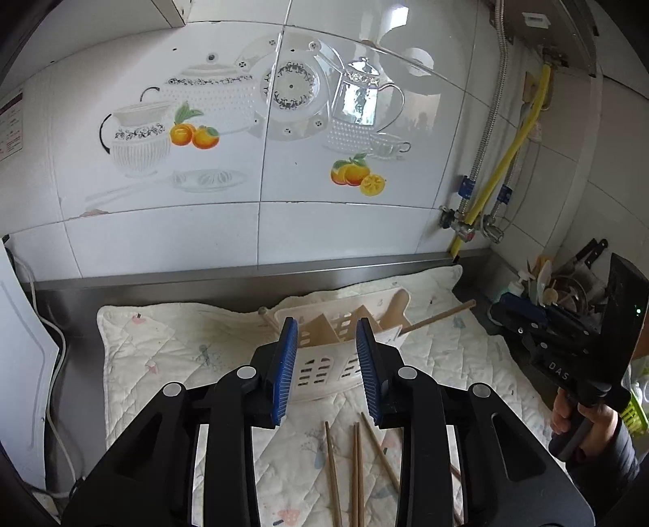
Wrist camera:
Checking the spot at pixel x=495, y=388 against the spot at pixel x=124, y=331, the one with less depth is the spot at pixel x=124, y=331.
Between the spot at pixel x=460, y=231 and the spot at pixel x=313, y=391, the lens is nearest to the spot at pixel x=313, y=391.
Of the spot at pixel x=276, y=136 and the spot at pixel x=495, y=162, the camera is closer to the spot at pixel x=276, y=136.
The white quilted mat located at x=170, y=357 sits thirty-three centimetres from the camera.
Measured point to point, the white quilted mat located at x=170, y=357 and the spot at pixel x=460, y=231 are fifty-eight centimetres apart.
